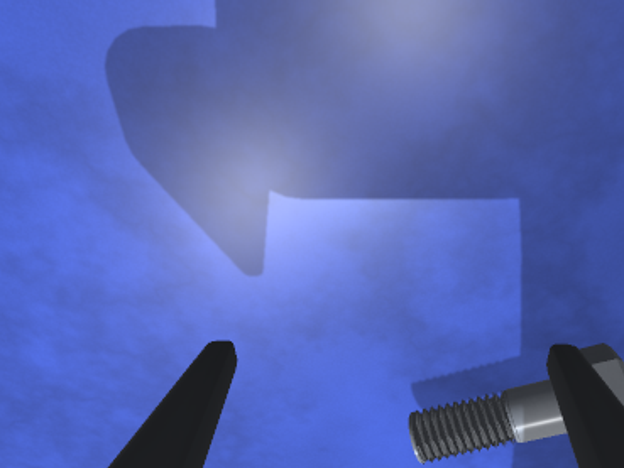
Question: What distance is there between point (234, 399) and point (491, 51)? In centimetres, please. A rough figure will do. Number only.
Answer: 14

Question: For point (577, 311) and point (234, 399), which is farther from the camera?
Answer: point (234, 399)

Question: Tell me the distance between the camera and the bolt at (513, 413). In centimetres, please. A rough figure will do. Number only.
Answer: 13

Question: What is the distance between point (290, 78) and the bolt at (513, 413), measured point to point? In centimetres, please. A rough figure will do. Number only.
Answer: 11

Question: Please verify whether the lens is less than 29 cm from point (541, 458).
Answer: Yes.

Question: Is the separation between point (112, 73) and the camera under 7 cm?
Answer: No.

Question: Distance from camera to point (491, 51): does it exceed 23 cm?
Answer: No.

